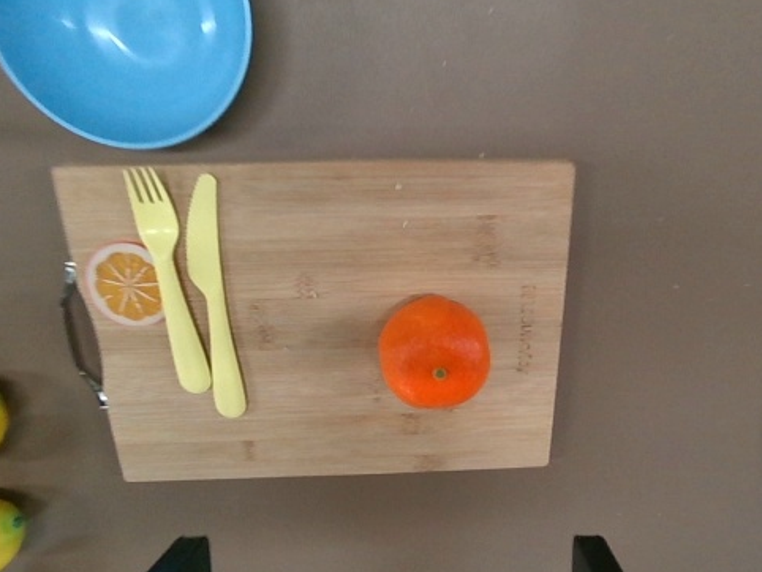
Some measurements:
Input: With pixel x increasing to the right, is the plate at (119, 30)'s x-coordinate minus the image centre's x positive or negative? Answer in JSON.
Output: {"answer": "negative"}
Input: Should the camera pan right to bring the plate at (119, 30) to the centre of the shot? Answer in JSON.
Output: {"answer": "no"}
